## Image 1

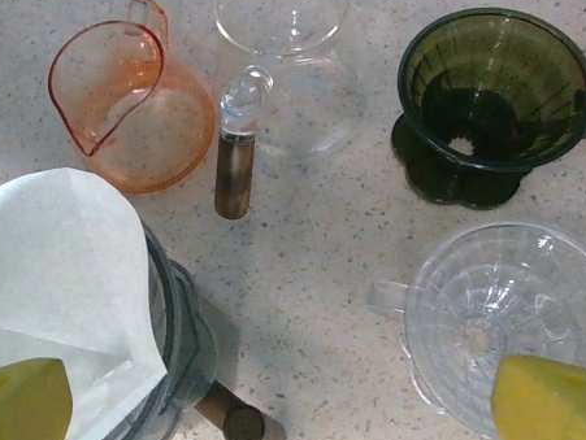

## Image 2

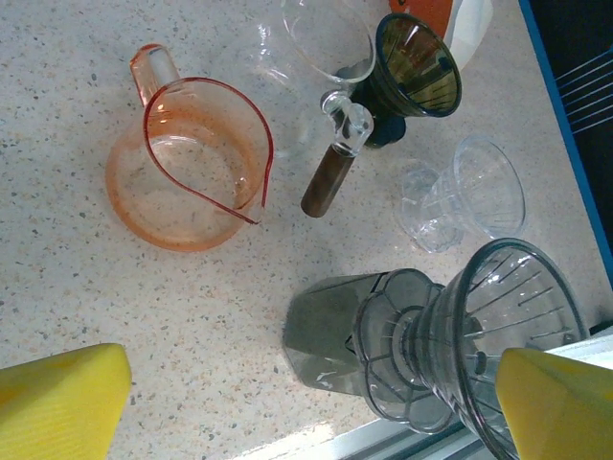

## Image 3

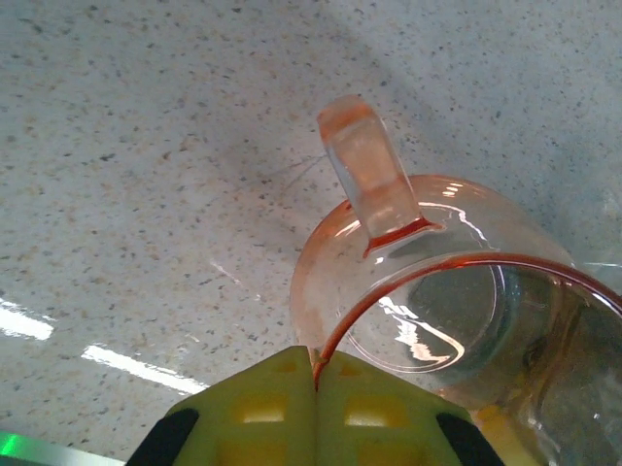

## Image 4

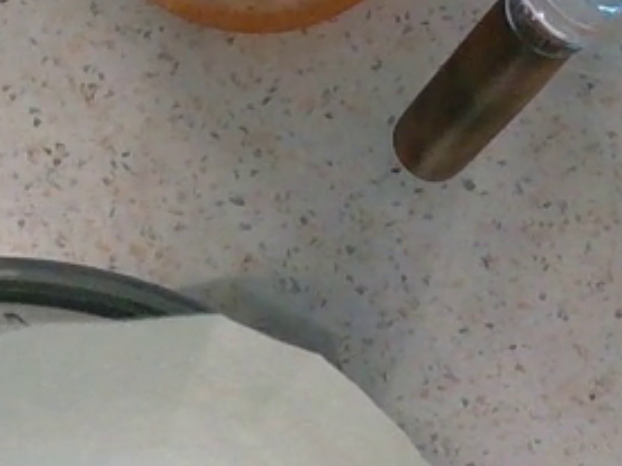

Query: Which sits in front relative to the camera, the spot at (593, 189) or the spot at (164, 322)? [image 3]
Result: the spot at (164, 322)
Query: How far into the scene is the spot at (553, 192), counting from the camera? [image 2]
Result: 57.6 cm
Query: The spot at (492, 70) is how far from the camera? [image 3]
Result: 25.7 cm
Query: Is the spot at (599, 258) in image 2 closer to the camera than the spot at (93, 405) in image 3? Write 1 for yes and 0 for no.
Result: 0
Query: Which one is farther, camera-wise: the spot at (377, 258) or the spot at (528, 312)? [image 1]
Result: the spot at (377, 258)
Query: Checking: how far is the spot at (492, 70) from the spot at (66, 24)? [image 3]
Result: 25.1 cm
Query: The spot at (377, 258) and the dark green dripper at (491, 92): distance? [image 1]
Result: 13.1 cm
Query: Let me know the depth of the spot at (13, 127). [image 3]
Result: 16.2 cm
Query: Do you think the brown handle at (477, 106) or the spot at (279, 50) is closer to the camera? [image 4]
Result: the brown handle at (477, 106)
